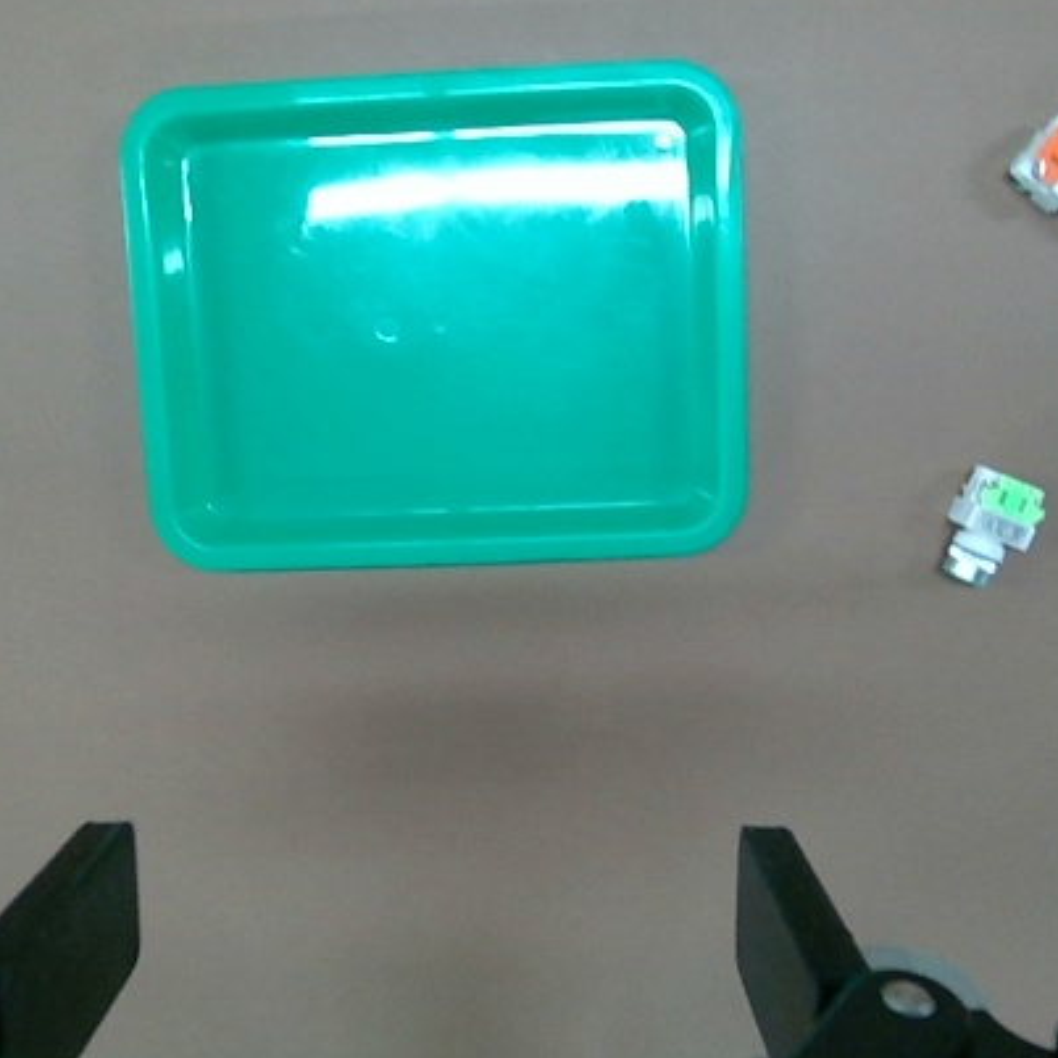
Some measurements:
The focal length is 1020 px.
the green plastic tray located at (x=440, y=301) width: 0.326 m
